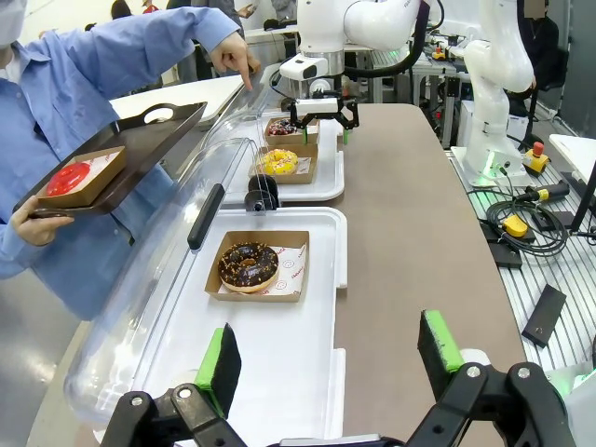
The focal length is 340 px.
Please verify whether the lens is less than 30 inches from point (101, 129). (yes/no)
Yes.
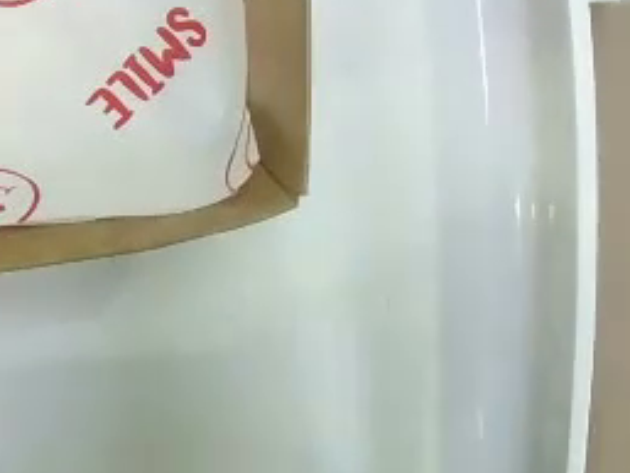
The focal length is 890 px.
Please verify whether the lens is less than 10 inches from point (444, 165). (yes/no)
Yes.
